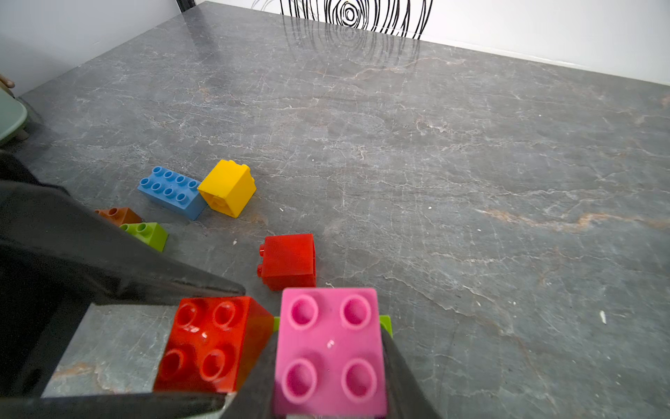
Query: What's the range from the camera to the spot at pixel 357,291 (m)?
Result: around 0.076 metres
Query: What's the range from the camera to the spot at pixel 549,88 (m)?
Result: around 0.339 metres
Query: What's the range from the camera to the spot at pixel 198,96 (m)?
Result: around 0.355 metres
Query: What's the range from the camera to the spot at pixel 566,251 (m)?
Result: around 0.208 metres
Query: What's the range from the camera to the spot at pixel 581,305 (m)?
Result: around 0.183 metres
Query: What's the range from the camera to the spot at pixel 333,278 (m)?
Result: around 0.201 metres
